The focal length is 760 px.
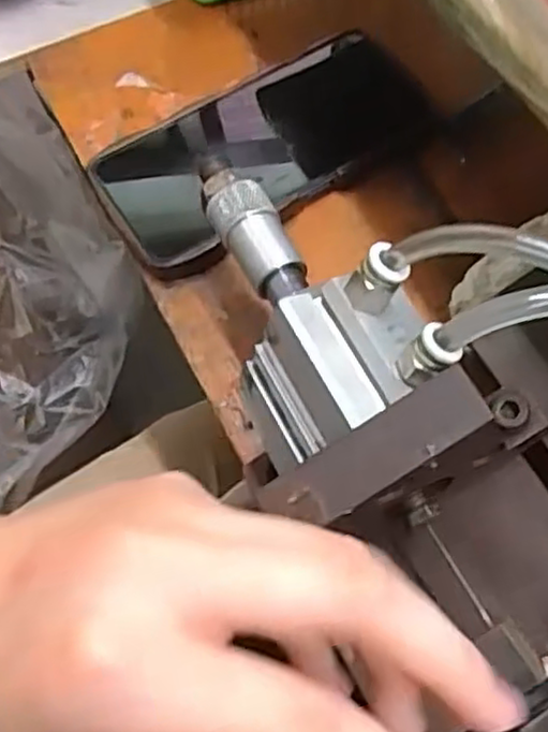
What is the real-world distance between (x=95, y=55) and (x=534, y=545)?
0.348m

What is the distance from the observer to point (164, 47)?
16.89 inches

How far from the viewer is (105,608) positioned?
0.144 m

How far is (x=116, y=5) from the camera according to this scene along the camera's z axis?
17.79 inches

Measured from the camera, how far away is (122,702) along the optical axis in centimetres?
13.7

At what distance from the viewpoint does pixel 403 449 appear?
8.22 inches

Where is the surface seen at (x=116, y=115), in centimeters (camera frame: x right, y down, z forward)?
(-8.0, -13.0, 41.2)

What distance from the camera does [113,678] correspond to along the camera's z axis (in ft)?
0.451

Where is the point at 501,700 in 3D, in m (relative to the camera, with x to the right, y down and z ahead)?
(0.051, 0.075, 0.162)

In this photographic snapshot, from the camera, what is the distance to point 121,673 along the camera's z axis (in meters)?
0.138

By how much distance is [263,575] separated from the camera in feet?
0.490

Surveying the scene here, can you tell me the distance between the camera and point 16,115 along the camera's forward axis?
0.801 meters

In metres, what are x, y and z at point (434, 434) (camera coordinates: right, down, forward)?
(0.046, 0.019, 0.206)
